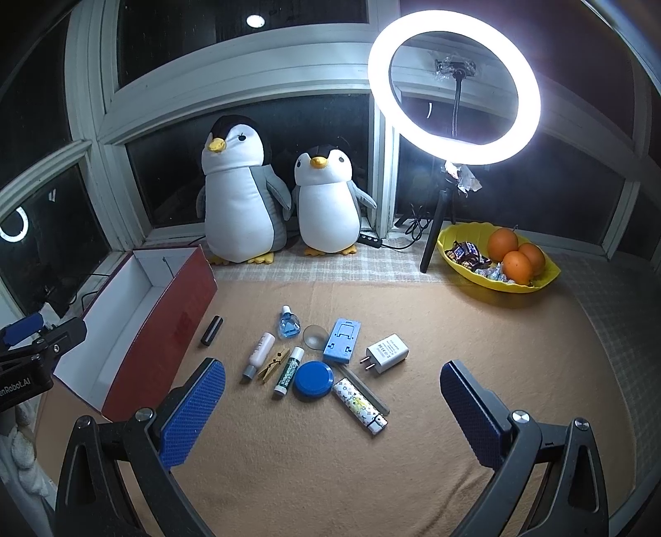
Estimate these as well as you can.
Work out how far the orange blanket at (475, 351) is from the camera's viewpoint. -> 33.9 cm
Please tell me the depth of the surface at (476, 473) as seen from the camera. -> 21.0 cm
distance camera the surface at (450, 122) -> 37.7 cm
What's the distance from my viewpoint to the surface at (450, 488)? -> 20.3 cm
